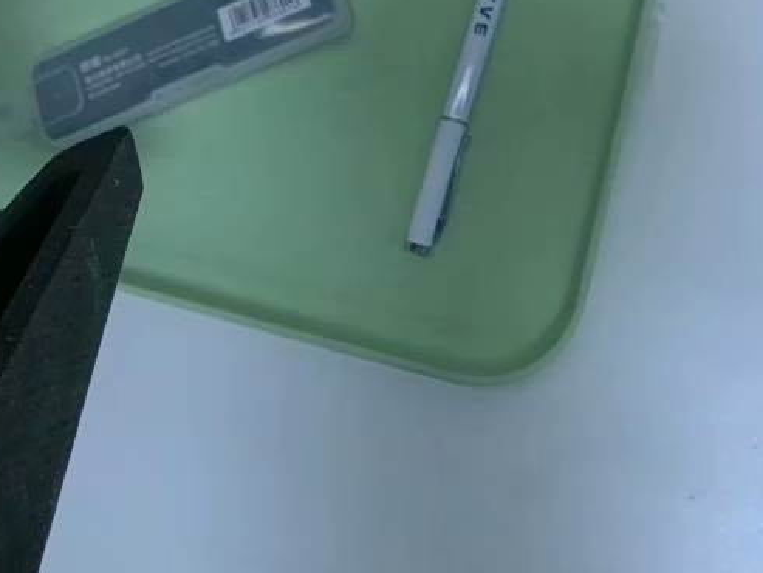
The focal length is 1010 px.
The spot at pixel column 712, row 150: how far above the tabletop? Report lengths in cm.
0.0 centimetres

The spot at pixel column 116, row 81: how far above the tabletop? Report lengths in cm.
1.6 centimetres

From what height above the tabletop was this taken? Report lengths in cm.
34.3 centimetres

